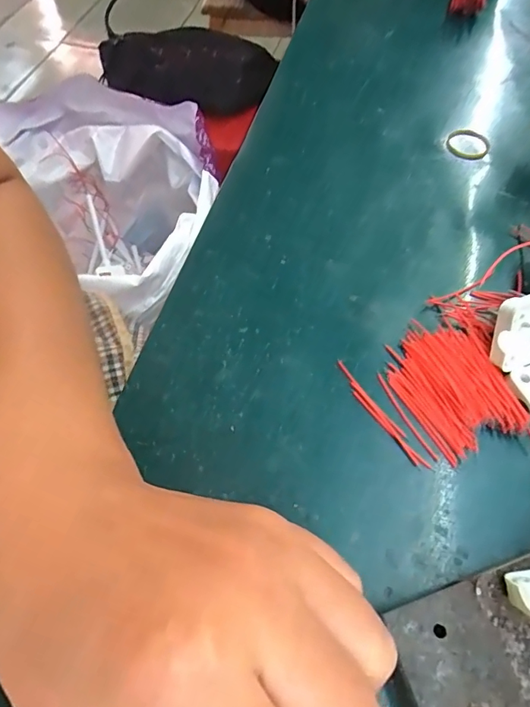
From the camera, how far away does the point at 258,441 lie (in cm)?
23.3

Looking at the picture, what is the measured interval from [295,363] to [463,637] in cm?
14.2

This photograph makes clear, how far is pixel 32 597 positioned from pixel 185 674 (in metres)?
0.048

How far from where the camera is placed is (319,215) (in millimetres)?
309

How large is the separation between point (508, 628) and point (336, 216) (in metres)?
0.239

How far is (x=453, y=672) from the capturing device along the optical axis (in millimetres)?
168

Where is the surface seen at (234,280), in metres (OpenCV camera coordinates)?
(-0.018, -0.045, 0.283)

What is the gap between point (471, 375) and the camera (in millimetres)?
237

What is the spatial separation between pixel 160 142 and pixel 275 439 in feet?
1.576

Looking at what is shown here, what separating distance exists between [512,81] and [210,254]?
0.315 m

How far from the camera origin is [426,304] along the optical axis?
272mm

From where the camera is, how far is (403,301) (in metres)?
0.275

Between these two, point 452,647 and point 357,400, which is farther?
point 357,400

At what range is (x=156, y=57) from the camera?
0.765m

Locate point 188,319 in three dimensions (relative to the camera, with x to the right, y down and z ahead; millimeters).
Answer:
(-44, -20, 268)

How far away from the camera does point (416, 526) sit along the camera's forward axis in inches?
8.41

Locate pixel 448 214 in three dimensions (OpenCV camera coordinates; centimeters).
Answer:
(12.2, -9.2, 30.9)

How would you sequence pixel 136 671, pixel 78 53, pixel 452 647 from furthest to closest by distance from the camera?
pixel 78 53 → pixel 452 647 → pixel 136 671

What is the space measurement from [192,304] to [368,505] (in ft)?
0.479

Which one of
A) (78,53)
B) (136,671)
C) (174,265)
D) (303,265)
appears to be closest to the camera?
(136,671)

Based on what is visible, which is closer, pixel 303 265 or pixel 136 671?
pixel 136 671

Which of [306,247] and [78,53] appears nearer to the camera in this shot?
[306,247]

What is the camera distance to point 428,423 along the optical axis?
0.779 feet
